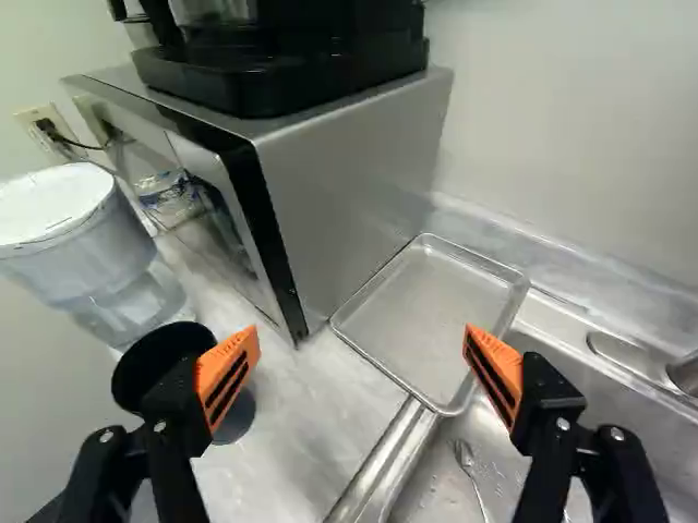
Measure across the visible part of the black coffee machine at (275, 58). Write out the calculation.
True span ≈ 36.0 cm
Edge pixels: (133, 58), (426, 58)
Apparent span = 426 - 133 = 293 px
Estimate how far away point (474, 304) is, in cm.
48.4
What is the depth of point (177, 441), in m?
0.097
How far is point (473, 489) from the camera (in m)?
0.455
